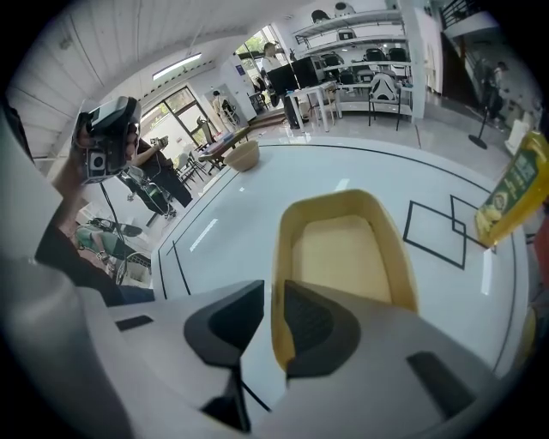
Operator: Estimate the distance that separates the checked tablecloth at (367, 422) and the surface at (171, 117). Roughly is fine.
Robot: Not visible
Operator: From where this photo was taken, how far away is the tan container at (343, 249)? Roughly is fine.
Robot: 5 inches
